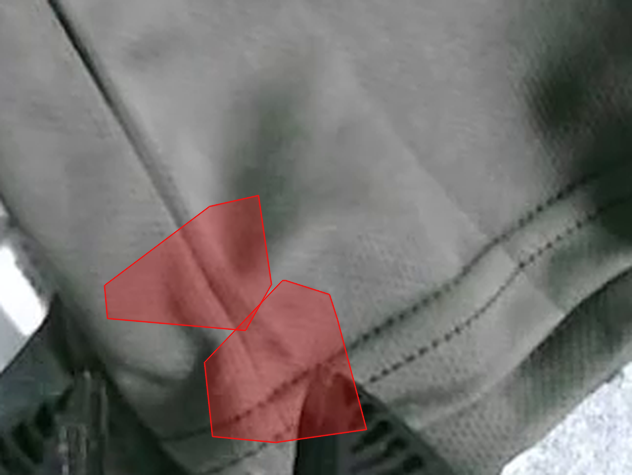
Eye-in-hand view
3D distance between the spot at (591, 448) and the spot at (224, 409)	11 centimeters
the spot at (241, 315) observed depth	15 centimeters
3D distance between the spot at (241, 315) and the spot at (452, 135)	6 centimeters
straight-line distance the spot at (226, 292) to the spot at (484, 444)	6 centimeters
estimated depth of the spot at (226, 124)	15 centimeters
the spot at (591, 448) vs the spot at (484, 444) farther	the spot at (591, 448)
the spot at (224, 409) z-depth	15 centimeters
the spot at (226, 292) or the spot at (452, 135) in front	the spot at (226, 292)
